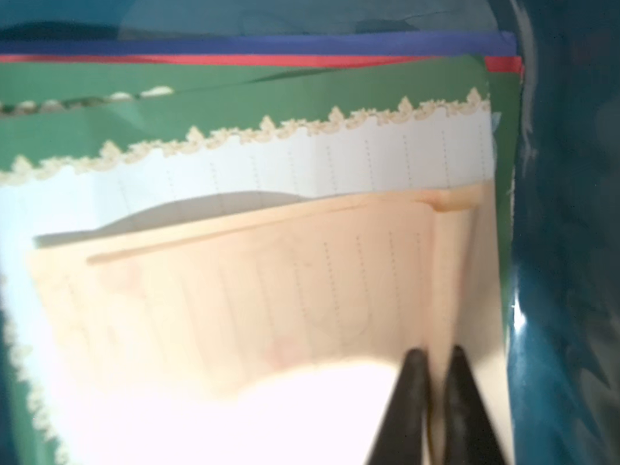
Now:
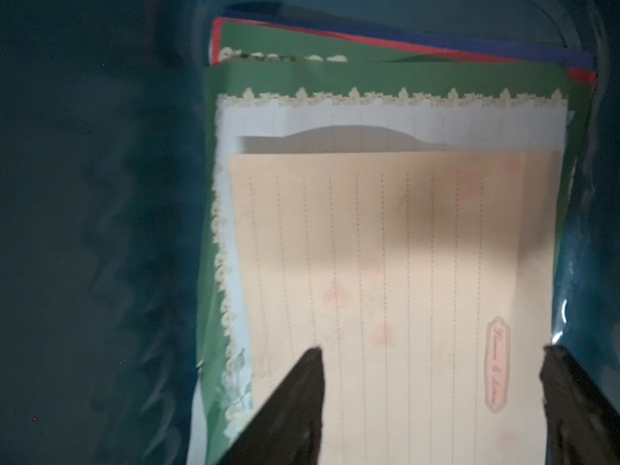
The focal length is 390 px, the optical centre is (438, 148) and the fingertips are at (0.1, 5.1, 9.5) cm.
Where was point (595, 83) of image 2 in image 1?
[523, 72]
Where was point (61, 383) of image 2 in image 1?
out of view
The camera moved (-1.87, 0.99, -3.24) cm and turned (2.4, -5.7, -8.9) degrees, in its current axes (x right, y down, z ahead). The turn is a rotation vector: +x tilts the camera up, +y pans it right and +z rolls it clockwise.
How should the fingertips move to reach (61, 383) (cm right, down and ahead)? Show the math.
In image 1: out of view, so can't triangulate
Depth ~ 9.8 cm
Right of the camera ~ -9.5 cm
Down from the camera ~ 5.6 cm
Offset = (right, down, depth) - fingertips = (-9.5, 5.6, 9.8) - (0.1, 5.1, 9.5) = (-9.6, 0.5, 0.3) cm
Would closing now pinch that exact spot? no
